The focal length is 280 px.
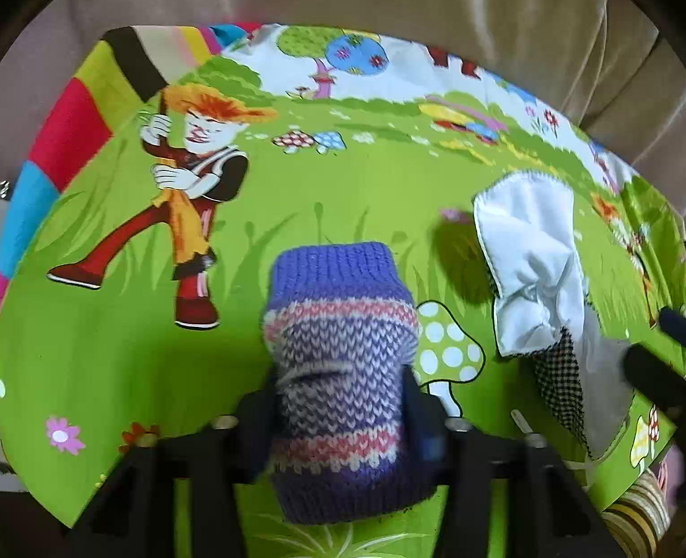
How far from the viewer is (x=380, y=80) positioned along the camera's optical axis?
1.117ft

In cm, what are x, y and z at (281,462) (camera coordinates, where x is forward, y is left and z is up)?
(8.2, 2.2, -6.6)

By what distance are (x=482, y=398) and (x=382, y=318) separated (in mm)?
80

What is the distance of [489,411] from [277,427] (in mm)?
111

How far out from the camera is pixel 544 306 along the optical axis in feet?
0.455

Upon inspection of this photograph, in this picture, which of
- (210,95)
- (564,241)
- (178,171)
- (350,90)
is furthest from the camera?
(350,90)

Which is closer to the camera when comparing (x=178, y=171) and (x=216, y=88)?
(x=178, y=171)

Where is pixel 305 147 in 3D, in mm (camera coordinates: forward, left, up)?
(218, 32, 114)

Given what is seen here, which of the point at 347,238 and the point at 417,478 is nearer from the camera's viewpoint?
the point at 417,478

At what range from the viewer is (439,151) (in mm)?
246

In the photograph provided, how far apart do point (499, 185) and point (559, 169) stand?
1.086 ft

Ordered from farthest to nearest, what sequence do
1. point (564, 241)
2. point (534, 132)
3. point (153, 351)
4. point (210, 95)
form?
point (534, 132)
point (210, 95)
point (564, 241)
point (153, 351)

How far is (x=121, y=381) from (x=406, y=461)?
136 mm

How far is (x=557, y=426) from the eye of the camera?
0.118 meters

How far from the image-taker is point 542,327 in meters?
0.129

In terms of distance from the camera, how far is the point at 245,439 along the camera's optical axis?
0.224ft

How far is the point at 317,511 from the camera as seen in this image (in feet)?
0.240

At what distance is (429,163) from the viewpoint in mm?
230

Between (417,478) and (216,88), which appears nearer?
(417,478)

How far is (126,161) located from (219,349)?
16.0 centimetres

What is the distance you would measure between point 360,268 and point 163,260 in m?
0.119

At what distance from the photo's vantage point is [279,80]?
0.988 feet

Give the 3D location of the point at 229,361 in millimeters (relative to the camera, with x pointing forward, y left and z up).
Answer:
(122, 55, -40)
